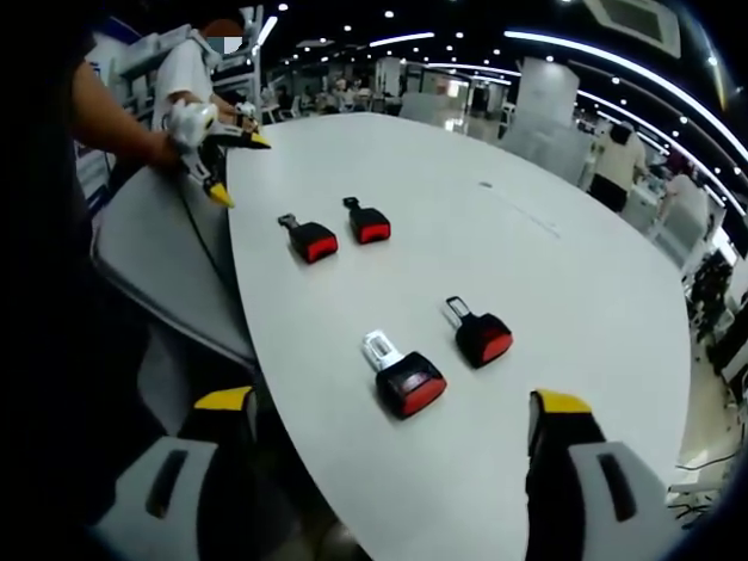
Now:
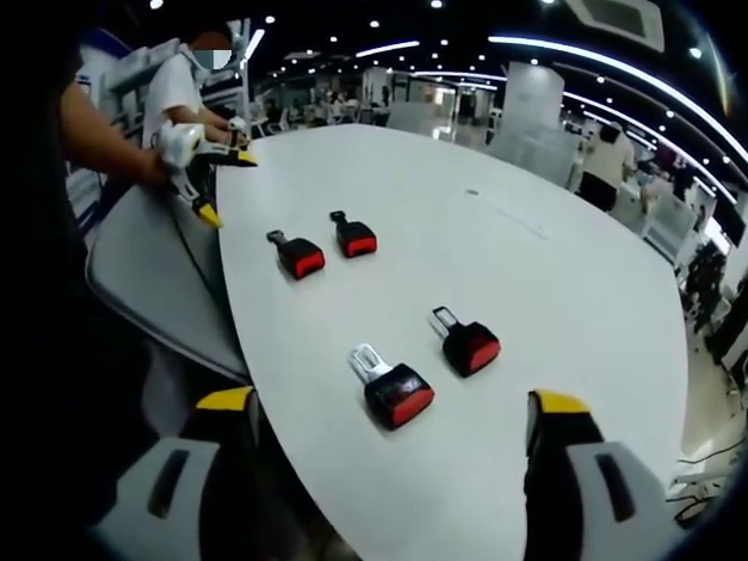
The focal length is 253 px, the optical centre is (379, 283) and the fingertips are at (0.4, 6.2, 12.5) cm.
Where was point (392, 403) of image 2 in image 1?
[404, 392]
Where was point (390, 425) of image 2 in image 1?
[401, 415]
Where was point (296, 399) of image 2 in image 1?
[305, 385]
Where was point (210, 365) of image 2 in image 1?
[216, 348]
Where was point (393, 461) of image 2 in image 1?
[402, 452]
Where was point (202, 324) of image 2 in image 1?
[208, 305]
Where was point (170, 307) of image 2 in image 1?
[176, 287]
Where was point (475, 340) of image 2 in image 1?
[488, 332]
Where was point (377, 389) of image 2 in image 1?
[389, 377]
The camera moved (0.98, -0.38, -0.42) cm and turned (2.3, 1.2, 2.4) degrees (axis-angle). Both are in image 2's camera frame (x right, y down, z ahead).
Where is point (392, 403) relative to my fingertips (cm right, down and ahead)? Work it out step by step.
Match in image 1: (404, 392)
Lens distortion: too large to triangulate
Depth ~ 19.4 cm
Right of the camera ~ 1.0 cm
Down from the camera ~ 10.0 cm
From the fingertips = (right, down, depth) - fingertips = (1.0, 10.0, 19.4) - (0.4, 6.2, 12.5) = (0.6, 3.8, 6.9) cm
Between the fingers? no
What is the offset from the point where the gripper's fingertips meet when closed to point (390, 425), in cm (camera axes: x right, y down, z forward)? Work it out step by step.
Match in image 1: (401, 415)
Lens distortion: too large to triangulate
Depth ~ 19.6 cm
Right of the camera ~ 0.9 cm
Down from the camera ~ 12.4 cm
From the fingertips = (right, down, depth) - fingertips = (0.9, 12.4, 19.6) - (0.4, 6.2, 12.5) = (0.5, 6.2, 7.1) cm
Between the fingers? no
